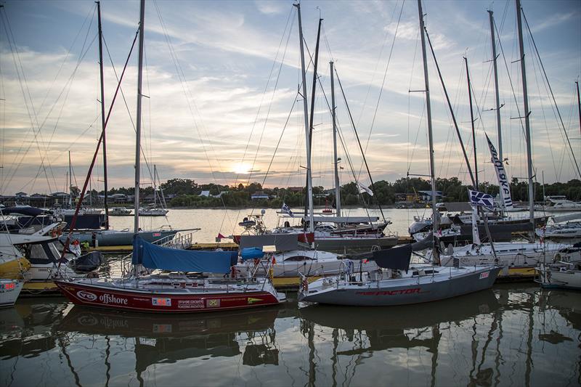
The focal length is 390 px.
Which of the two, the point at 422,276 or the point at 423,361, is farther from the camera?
the point at 422,276

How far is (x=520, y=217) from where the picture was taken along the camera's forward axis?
45.8 m

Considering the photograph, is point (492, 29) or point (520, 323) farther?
point (492, 29)

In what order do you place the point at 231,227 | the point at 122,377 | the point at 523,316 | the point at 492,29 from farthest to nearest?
the point at 231,227
the point at 492,29
the point at 523,316
the point at 122,377

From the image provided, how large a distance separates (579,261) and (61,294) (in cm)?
2673

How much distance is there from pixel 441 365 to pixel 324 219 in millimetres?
23693

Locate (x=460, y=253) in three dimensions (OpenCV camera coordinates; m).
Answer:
(10.17, 3.56, 23.39)

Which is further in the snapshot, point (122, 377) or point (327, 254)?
point (327, 254)

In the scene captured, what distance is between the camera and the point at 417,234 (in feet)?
123

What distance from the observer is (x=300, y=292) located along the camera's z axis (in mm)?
17531

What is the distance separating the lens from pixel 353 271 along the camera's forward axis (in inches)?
733

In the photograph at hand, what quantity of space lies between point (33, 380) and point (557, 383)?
1489 centimetres

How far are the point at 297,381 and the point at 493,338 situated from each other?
773cm

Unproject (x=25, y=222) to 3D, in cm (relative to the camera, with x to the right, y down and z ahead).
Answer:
(-1842, 202, 2725)

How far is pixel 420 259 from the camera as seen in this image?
28.9 m

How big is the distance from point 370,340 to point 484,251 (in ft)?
41.4

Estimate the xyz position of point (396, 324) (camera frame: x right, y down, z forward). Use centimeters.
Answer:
(425, 529, 1577)

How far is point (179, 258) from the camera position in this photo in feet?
58.0

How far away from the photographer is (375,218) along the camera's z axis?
124ft

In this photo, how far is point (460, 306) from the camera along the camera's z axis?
17.9 meters

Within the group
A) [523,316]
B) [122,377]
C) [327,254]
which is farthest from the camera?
[327,254]

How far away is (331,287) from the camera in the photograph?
17.4 metres

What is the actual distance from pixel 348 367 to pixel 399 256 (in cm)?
669
